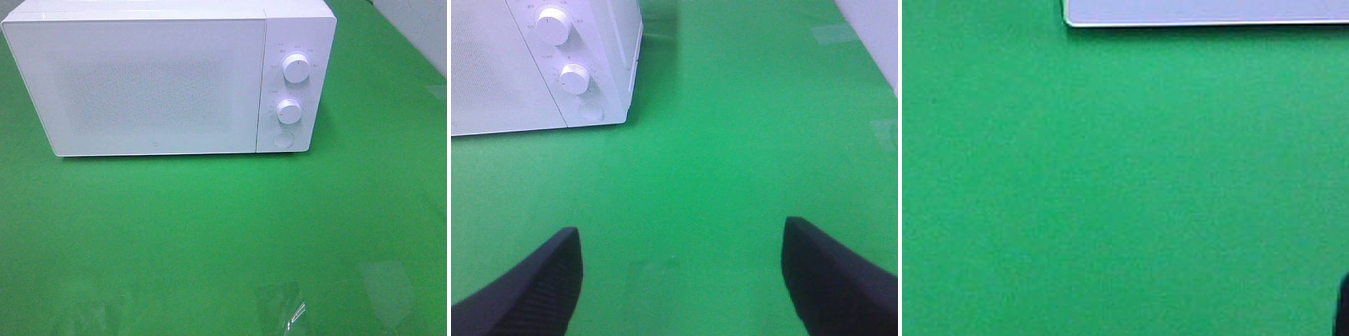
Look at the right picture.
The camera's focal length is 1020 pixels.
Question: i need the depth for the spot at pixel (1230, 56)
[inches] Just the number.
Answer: 18.1

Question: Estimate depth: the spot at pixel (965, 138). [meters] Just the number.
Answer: 0.415

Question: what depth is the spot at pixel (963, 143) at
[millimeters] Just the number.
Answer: 413

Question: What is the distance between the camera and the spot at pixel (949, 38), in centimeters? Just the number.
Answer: 46.0

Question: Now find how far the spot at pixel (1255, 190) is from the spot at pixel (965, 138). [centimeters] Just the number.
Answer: 11.8

